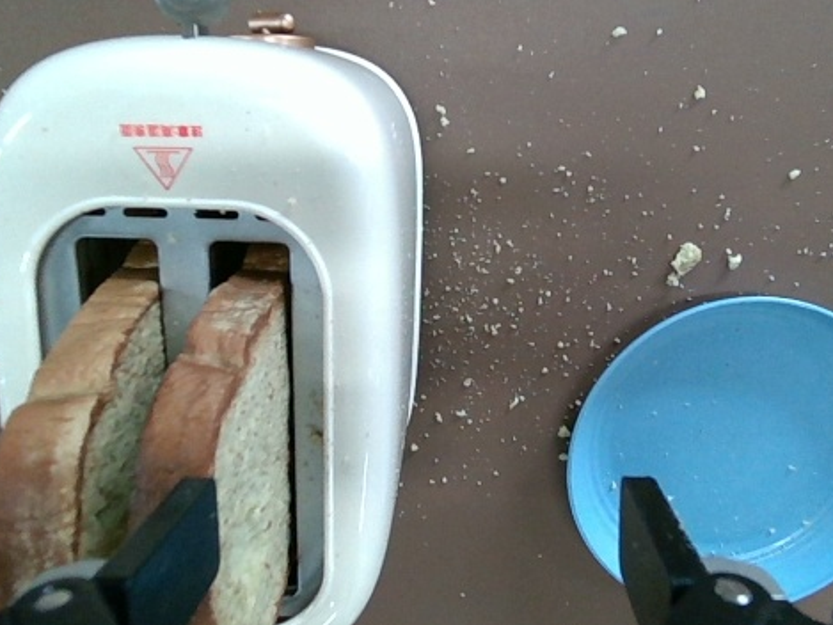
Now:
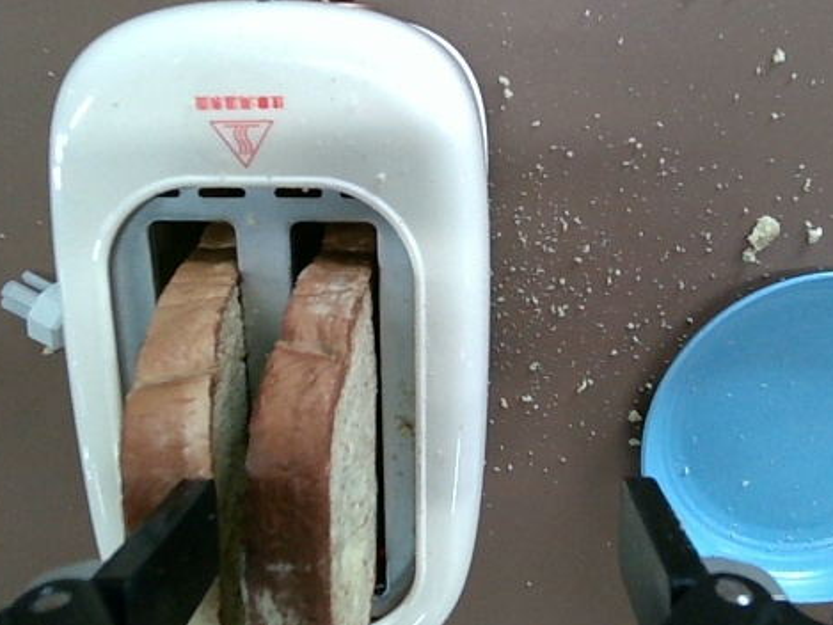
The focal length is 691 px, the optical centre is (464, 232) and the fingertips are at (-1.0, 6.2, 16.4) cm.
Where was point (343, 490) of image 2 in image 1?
[235, 494]
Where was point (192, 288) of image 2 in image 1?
[107, 307]
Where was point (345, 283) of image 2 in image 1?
[251, 300]
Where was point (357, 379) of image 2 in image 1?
[258, 390]
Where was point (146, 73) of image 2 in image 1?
[74, 101]
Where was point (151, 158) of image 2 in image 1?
[78, 180]
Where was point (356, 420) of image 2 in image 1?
[255, 429]
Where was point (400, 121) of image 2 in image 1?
[310, 151]
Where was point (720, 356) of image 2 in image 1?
[645, 375]
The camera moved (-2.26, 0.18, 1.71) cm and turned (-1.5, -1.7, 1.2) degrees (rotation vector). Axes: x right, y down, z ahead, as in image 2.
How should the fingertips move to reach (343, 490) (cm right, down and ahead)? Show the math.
Match in image 1: (235, 494)
Lens distortion: small
With the camera's turn undone = (235, 494) rotated by (1.5, 1.7, -1.2) degrees = (265, 476)
Shift in x = 265 - 343 = -78 px
Pixels from centre = 265 - 464 = -199 px
Depth = (focal length · move right - pixels from centre · move ahead) / shift = (691 · (-2.26) - (-199) · 1.71) / (-78) = (-1561.66 - (-340.29)) / (-78) = -1221.37 / (-78) = 15.7 cm
Right of the camera = (x - centre x) · depth / focal length = (343 - 464) · 15.7 / 691 = -2.7 cm
Down from the camera = (y - centre y) · depth / focal length = (490 - 232) · 15.7 / 691 = 5.9 cm
Offset = (right, down, depth) - fingertips = (-2.7, 5.9, 15.7) - (-1.0, 6.2, 16.4) = (-1.7, -0.3, -0.7) cm
Is that point where the fingertips would close? yes
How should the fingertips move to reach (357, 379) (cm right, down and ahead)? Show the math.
Match in image 1: (258, 390)
Lens distortion: small
With the camera's turn undone = (258, 390) rotated by (1.5, 1.7, -1.2) degrees = (284, 374)
Shift in x = 284 - 357 = -73 px
Pixels from centre = 284 - 464 = -180 px
Depth = (focal length · move right - pixels from centre · move ahead) / shift = (691 · (-2.26) - (-180) · 1.71) / (-73) = (-1561.66 - (-307.8)) / (-73) = -1253.86 / (-73) = 17.2 cm
Right of the camera = (x - centre x) · depth / focal length = (357 - 464) · 17.2 / 691 = -2.7 cm
Down from the camera = (y - centre y) · depth / focal length = (379 - 232) · 17.2 / 691 = 3.7 cm
Offset = (right, down, depth) - fingertips = (-2.7, 3.7, 17.2) - (-1.0, 6.2, 16.4) = (-1.7, -2.5, 0.8) cm
Is that point where the fingertips would close? no
